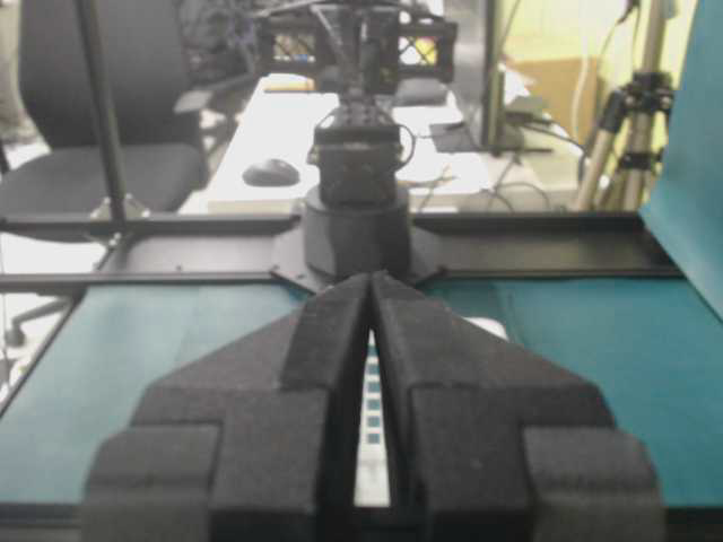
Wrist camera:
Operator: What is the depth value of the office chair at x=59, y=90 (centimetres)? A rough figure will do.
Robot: 169
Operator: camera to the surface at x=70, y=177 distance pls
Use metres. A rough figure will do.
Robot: 1.61
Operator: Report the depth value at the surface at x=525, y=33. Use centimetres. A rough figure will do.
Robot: 251
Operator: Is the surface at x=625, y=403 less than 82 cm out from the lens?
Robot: Yes.
